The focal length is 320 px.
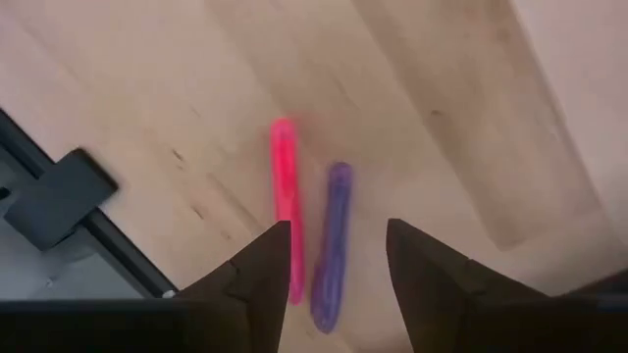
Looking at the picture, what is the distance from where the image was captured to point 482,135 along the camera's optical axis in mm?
132

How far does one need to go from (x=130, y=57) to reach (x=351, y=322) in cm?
16.6

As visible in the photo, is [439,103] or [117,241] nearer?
[439,103]

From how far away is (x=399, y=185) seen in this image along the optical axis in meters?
0.14

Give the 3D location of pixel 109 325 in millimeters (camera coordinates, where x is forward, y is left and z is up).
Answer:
(35, 23, -16)

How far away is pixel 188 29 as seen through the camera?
0.410ft

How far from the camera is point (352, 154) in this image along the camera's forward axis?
139 millimetres

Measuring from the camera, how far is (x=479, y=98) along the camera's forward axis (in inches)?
4.99

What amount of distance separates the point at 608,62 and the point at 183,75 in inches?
6.53

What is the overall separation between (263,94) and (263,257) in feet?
0.26

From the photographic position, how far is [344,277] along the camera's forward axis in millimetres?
161

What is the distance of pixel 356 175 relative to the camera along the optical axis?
0.14 m

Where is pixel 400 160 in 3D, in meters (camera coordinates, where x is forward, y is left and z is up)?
(0.138, -0.039, 0.008)

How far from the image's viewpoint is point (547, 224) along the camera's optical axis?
0.473ft

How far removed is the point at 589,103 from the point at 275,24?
0.13 m

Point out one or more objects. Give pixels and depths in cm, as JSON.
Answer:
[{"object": "pink marker", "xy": [286, 200], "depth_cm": 14.2}]

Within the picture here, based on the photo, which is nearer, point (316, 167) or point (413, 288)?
point (413, 288)
